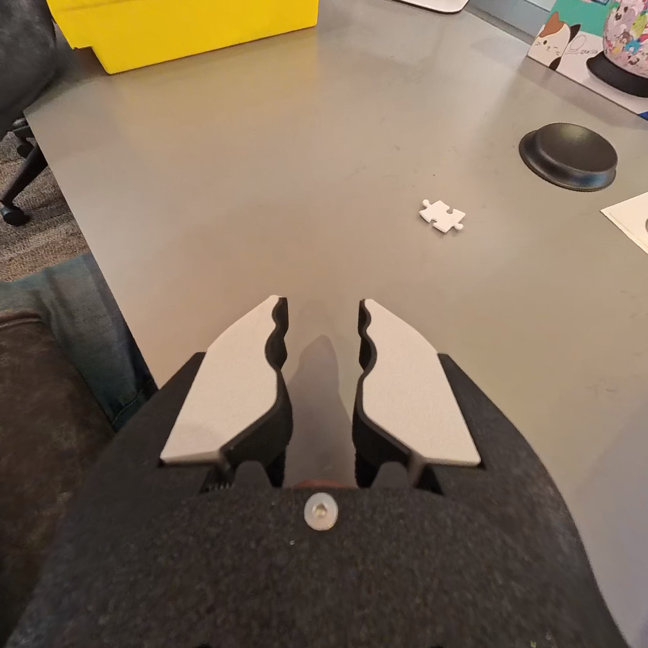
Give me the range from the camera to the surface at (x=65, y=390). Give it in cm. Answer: 21.4 centimetres
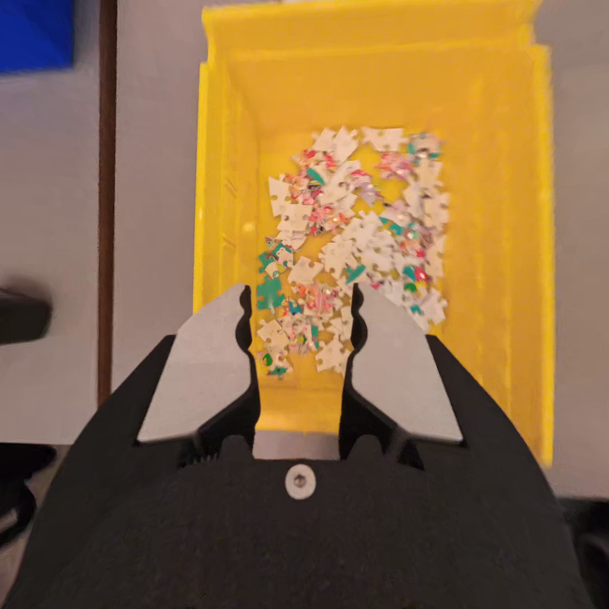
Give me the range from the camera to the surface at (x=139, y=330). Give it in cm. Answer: 27.1 centimetres
